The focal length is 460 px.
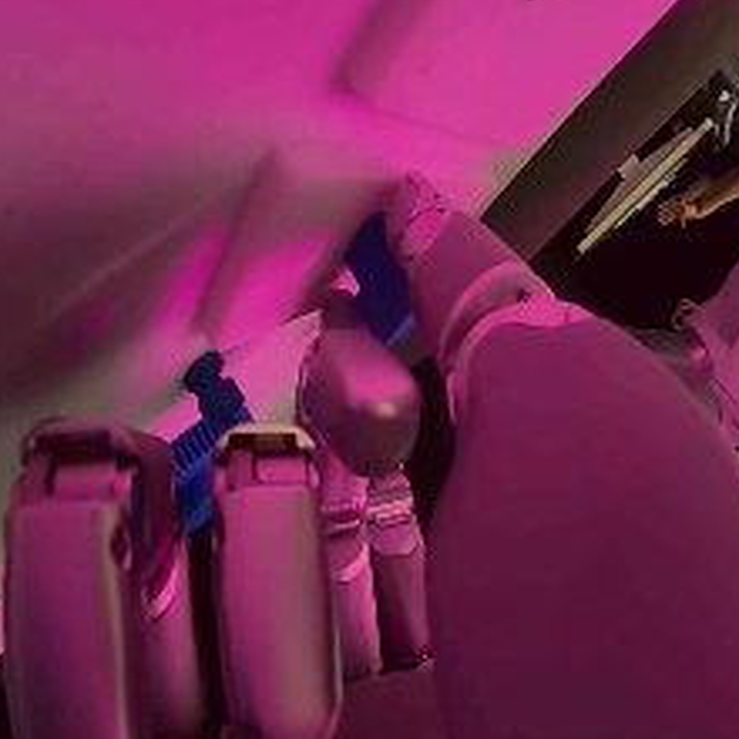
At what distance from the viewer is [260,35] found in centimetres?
6.6

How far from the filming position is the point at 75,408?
0.099 m

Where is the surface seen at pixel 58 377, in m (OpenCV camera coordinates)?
(-0.067, 0.001, 0.087)

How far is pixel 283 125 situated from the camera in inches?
3.38

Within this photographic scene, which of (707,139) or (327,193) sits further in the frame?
(707,139)

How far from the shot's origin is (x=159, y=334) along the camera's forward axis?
108mm

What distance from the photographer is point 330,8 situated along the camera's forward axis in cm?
7.0

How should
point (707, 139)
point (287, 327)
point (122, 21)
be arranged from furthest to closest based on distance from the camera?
1. point (707, 139)
2. point (287, 327)
3. point (122, 21)

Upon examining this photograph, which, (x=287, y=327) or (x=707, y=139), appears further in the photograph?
(x=707, y=139)

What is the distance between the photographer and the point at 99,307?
0.275ft

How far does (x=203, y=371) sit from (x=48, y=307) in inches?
2.47

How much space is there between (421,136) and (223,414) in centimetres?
8.6

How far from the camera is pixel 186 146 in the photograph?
0.073 meters

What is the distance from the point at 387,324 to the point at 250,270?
0.039 m

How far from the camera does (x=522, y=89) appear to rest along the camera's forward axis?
0.399ft

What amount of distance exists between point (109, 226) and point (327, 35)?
0.046 meters

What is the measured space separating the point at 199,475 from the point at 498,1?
6.10 inches

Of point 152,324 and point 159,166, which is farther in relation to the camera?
point 152,324

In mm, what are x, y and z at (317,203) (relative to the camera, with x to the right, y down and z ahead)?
(-12, -30, 102)

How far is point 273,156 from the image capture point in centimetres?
9.0

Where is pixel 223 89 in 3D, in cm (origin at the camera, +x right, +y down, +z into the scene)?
(-2.5, -3.7, 6.9)

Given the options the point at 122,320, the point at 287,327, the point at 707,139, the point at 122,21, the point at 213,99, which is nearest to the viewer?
the point at 122,21
